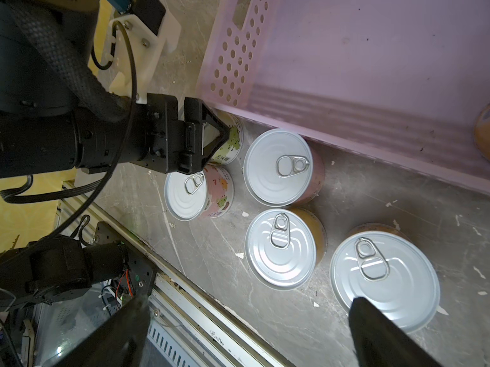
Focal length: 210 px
Input: how much further does the gripper need to advance to be level with the small white-lidded can located at <284, 174>
Answer in millimetres. Reply in plain English.
Output: Looking down the gripper's axis, the fingertips are behind the small white-lidded can located at <284, 174> by 137 mm.
Input: Is the small white-lidded can located at <284, 174> to your left, gripper-wise? (Y/N)
Output: N.
